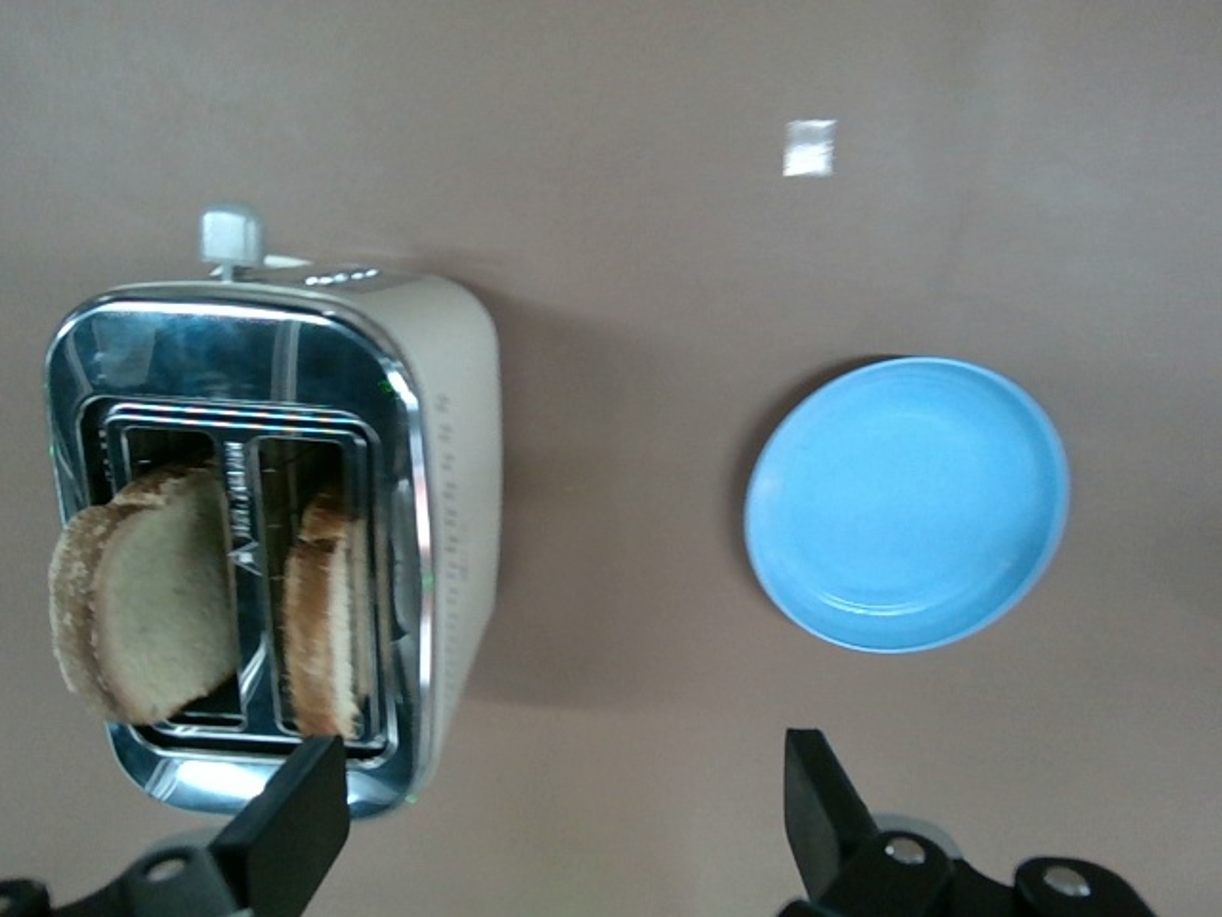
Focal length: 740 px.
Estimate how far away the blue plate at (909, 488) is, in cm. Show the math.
Physical span ≈ 20.1 cm
Edges: (747, 505), (1068, 505)
Span in the image = 1068 - 747 = 321 px
Distance = focal length · physical span / span in the image = 740 · 20.1 / 321 = 46.3 cm
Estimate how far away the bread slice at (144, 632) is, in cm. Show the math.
Physical span ≈ 9.7 cm
Edges: (130, 486), (153, 721)
Span in the image = √((153 - 130)² + (721 - 486)²) = 236 px
Distance = focal length · physical span / span in the image = 740 · 9.7 / 236 = 30.4 cm
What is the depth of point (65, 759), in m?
0.561
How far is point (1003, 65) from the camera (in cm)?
40.5
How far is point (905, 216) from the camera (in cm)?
43.0
